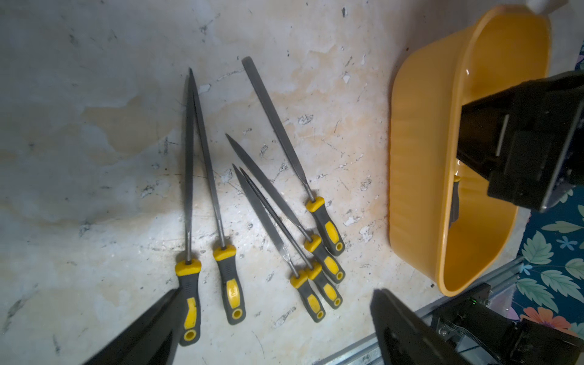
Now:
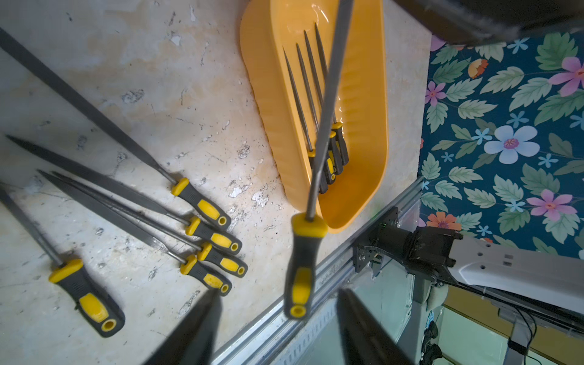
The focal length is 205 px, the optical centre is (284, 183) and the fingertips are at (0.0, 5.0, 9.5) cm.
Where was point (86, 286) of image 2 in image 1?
[234, 272]
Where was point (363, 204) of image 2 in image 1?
[478, 272]
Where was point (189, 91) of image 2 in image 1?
[342, 121]
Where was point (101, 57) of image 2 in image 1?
[296, 86]
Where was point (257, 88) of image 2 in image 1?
[397, 128]
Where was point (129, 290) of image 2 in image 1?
[250, 286]
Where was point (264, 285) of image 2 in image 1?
[345, 325]
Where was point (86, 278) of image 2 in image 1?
[234, 264]
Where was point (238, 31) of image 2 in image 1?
[393, 76]
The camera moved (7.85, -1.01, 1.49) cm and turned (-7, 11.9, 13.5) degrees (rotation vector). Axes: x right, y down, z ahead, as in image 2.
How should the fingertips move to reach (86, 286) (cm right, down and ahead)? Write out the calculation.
In image 1: (234, 272)
Lens distortion: small
With the camera's turn undone = (234, 272) rotated by (7, -11.9, -13.5) degrees = (210, 262)
Disparity in x = 210 - 86 = 124 px
Pixels from centre = 210 - 284 = -74 px
Depth = (focal length * move right - pixels from centre * move ahead) / disparity = (205 * 7.85 - (-74) * 1.49) / 124 = (1609.25 - (-110.26)) / 124 = 1719.51 / 124 = 13.9 cm
Right of the camera ≈ -13.5 cm
Down from the camera ≈ 6.6 cm
From the fingertips = (right, down, depth) - fingertips = (-13.5, 6.6, 13.9) - (0.0, 5.0, 9.5) = (-13.5, 1.6, 4.4) cm
Is that point where the fingertips would close? no
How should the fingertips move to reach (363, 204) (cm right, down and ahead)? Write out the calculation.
In image 1: (478, 272)
Lens distortion: small
With the camera's turn undone = (478, 272) rotated by (7, -11.9, -13.5) degrees = (415, 199)
Disparity in x = 415 - 363 = 52 px
Pixels from centre = 415 - 284 = 131 px
Depth = (focal length * move right - pixels from centre * move ahead) / disparity = (205 * 7.85 - 131 * 1.49) / 52 = (1609.25 - 195.19) / 52 = 1414.06 / 52 = 27.2 cm
Right of the camera = (x - centre x) * depth / focal length = (363 - 284) * 27.2 / 205 = 10.5 cm
Down from the camera = (y - centre y) * depth / focal length = (204 - 183) * 27.2 / 205 = 2.8 cm
From the fingertips = (right, down, depth) - fingertips = (10.5, 2.8, 27.2) - (0.0, 5.0, 9.5) = (10.5, -2.2, 17.7) cm
Is that point where the fingertips would close? no
